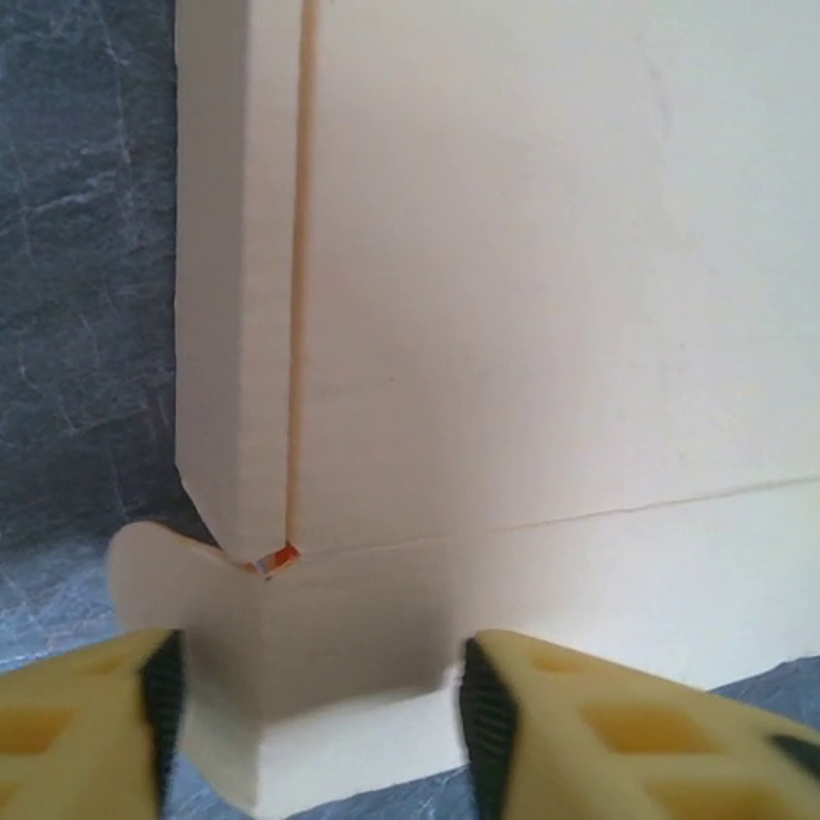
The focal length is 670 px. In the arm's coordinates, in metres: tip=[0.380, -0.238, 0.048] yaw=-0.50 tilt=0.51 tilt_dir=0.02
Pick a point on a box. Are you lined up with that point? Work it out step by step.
Box: at (545, 257)
Spot straight below the gripper: (323, 660)
Error right in the picture ≈ 0.031 m
Error up in the picture ≈ 0.054 m
Picture right, in the arm's axes = (cos(yaw), sin(yaw)) = (cos(-0.50), sin(-0.50)) = (0.878, -0.479)
Picture up, in the arm's axes = (-sin(yaw), cos(yaw)) = (0.479, 0.878)
Move = error right × picture right + error up × picture up = 0.031 × (0.878, -0.479) + 0.054 × (0.479, 0.878) = (0.053, 0.033) m
Target = tip + move = (0.380, -0.238) + (0.053, 0.033) = (0.433, -0.205) m
Length of the move = √(0.053² + 0.033²) = 0.062 m
Lined up (within 0.02 m)? 0.062 ≥ 0.02, so no
